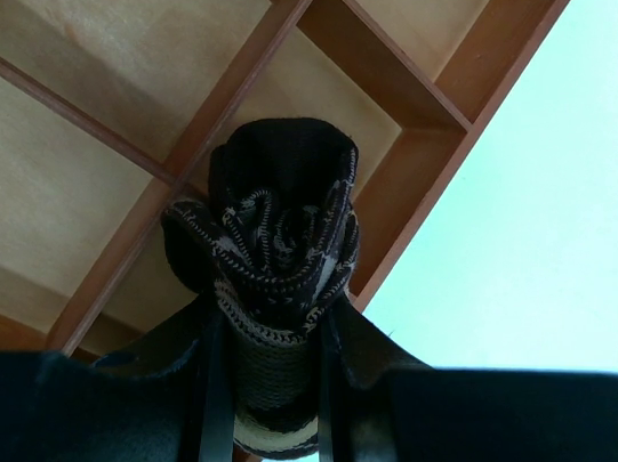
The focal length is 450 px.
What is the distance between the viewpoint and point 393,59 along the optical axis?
0.170m

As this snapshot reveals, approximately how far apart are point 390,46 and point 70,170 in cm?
13.1

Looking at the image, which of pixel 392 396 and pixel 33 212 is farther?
pixel 33 212

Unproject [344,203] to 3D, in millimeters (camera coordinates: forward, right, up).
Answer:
(109, 9, 7)

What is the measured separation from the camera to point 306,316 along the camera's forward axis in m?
0.101

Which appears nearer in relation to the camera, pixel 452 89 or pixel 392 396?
pixel 392 396

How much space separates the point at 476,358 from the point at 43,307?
24.6 cm

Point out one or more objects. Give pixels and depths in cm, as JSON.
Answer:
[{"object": "socks", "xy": [279, 245], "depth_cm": 10.9}]

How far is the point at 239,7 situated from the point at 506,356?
0.865 ft

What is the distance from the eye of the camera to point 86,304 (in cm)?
15.3

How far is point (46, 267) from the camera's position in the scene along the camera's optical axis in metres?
0.176

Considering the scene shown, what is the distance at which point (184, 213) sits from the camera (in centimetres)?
11.3

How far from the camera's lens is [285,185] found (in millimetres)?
118

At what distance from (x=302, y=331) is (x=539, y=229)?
0.787 ft

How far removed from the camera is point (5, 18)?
0.152 meters

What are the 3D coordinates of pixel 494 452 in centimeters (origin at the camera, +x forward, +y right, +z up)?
(3.2, 1.3, -1.6)

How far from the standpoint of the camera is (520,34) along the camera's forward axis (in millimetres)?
193

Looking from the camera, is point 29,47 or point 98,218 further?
point 98,218
